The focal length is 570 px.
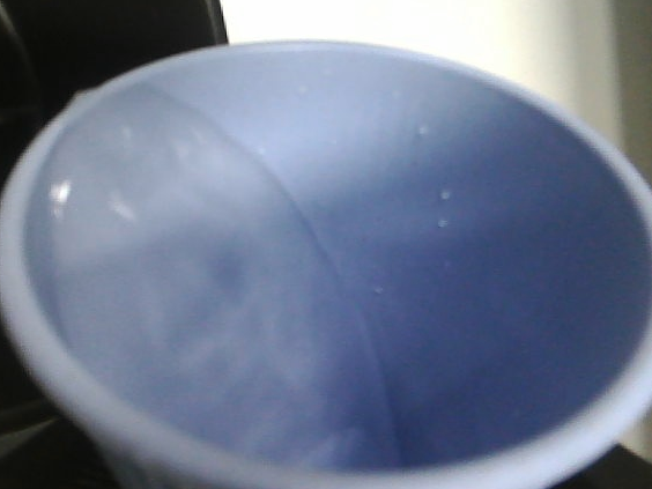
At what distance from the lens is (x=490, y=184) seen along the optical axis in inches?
3.96

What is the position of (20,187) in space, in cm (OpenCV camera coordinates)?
(-4.0, -0.7, 7.4)

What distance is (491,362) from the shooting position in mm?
106

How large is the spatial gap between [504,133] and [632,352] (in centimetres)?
4.1

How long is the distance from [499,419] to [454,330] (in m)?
0.021

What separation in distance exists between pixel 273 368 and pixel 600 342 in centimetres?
8.1

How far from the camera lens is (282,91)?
0.349ft

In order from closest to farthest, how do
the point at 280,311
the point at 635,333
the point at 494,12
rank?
the point at 635,333 → the point at 280,311 → the point at 494,12

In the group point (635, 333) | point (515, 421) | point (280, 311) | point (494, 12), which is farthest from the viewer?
point (494, 12)

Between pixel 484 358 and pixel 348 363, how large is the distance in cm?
4.3

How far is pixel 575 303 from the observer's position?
0.282 ft

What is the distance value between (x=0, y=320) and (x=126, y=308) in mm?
106

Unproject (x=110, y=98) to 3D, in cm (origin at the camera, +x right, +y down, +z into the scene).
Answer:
(-3.4, -2.3, 8.9)

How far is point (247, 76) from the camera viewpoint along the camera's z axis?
0.338 ft

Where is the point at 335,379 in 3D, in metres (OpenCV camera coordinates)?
(0.002, 0.034, 0.144)

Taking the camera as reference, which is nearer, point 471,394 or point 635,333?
point 635,333

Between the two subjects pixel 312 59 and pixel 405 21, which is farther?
pixel 405 21

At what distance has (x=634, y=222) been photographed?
7.5cm

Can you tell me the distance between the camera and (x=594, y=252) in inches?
3.24

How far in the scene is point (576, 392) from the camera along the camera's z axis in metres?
0.081

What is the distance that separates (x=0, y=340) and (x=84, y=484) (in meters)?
0.130

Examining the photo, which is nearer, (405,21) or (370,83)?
(370,83)

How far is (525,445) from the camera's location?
0.060 meters
